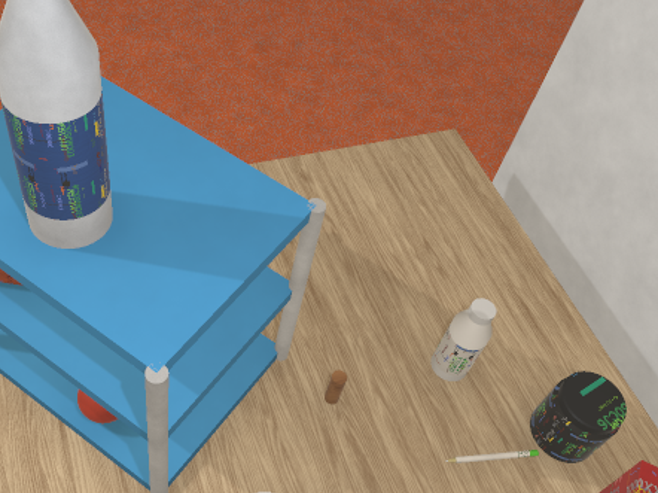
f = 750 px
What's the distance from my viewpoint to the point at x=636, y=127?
114.4 cm

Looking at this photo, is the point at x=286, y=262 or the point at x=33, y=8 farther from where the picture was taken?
The point at x=286, y=262

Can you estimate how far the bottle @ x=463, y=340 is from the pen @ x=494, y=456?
14.8 cm

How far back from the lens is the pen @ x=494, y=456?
92.2 cm

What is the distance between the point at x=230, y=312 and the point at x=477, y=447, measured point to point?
36.1 cm

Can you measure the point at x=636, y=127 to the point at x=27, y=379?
91.5 cm

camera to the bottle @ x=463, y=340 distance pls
91.4 cm

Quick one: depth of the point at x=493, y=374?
100.4 cm

